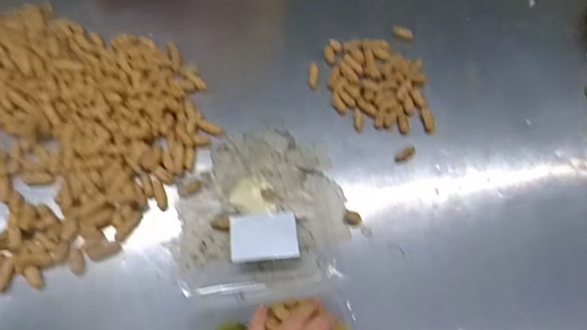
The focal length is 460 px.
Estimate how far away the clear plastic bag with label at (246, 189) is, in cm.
58.4
